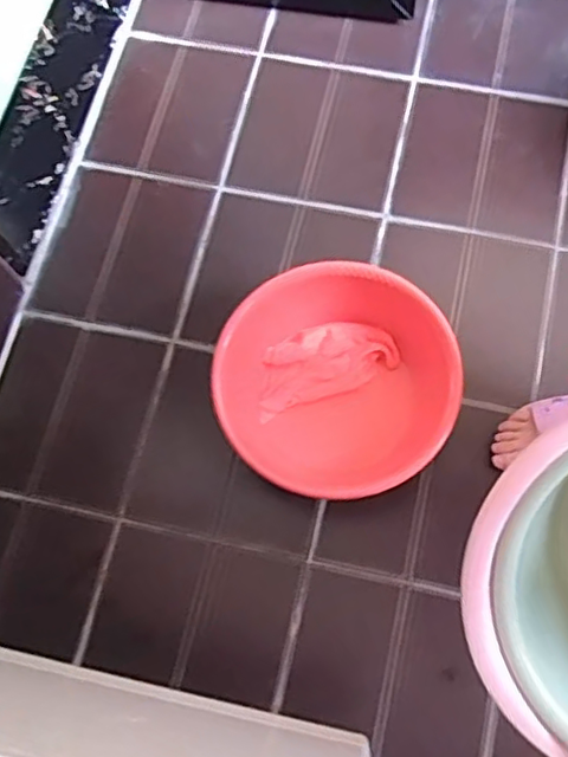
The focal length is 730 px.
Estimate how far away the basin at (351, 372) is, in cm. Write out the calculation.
Endpoints: (210, 380), (463, 380)
True size: about 39.3 cm
Size in pixels = 463 - 210 = 253 px
Depth = focal length * true size / size in pixels = 730 * 39.3 / 253 = 113.4 cm
